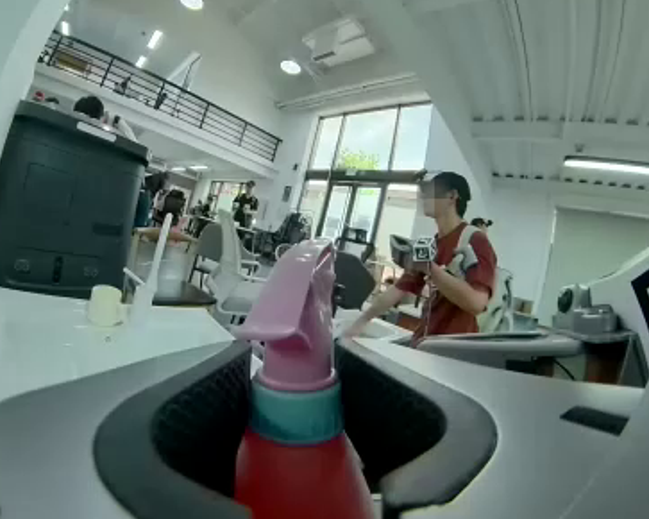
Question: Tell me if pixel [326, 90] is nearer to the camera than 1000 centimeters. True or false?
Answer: True.

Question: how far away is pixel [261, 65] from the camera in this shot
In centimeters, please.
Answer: Roughly 578 centimeters.

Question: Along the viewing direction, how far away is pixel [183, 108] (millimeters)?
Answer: Roughly 5021 millimeters.

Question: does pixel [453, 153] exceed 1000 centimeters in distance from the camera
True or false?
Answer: False.

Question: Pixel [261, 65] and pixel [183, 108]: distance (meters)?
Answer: Roughly 2.44 meters.

